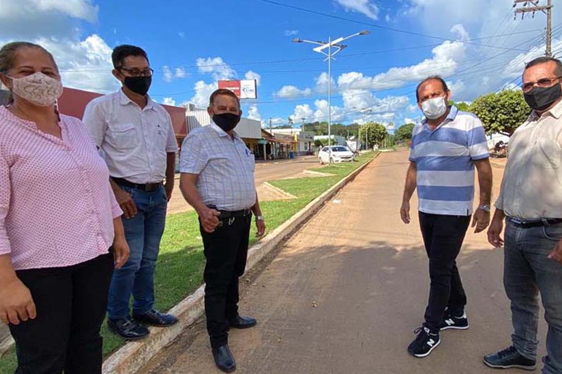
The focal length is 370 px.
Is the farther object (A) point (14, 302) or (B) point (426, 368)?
(B) point (426, 368)

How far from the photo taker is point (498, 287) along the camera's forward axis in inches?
151

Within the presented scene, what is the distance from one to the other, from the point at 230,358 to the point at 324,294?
147cm

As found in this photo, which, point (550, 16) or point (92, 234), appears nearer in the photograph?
point (92, 234)

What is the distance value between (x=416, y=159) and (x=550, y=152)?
1017 mm

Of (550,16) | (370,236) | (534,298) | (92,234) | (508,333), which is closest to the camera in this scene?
(92,234)

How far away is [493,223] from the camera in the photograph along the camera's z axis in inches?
104

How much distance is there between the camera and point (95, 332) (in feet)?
6.47

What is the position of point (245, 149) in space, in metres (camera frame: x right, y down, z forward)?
(-0.28, -0.29, 2.94)

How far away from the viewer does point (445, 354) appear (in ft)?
8.88

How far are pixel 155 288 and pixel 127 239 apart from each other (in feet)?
4.39

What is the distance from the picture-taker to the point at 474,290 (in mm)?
3800

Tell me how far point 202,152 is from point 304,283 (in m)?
2.24

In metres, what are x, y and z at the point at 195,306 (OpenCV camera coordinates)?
(-0.79, 1.11, 3.44)

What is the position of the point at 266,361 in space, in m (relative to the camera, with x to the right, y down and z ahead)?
(-0.11, 1.28, 2.72)

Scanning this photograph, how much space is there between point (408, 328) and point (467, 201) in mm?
1196

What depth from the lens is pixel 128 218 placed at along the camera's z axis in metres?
2.59

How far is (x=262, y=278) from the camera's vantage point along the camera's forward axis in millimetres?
4421

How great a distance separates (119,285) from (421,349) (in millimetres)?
2260

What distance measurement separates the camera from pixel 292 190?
11987 mm

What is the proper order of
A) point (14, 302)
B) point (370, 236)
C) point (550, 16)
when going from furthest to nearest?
point (550, 16) > point (370, 236) > point (14, 302)

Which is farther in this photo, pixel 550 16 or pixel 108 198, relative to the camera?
pixel 550 16

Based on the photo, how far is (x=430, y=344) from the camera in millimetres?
2728
